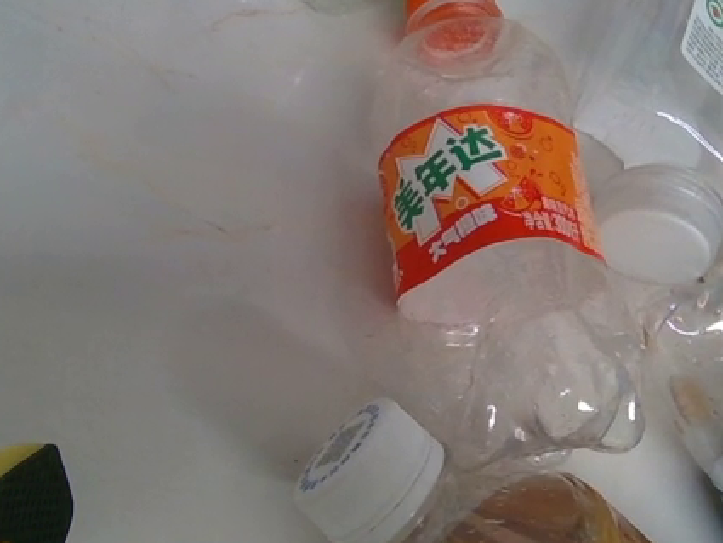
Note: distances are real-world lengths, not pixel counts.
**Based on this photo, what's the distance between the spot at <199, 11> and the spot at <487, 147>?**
Roughly 9.9 cm.

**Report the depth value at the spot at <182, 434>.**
The depth is 16.3 cm.

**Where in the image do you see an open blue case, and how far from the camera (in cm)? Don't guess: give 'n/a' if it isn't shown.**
n/a

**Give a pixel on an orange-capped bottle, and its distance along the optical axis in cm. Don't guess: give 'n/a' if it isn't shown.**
<489, 184>, 16.0 cm

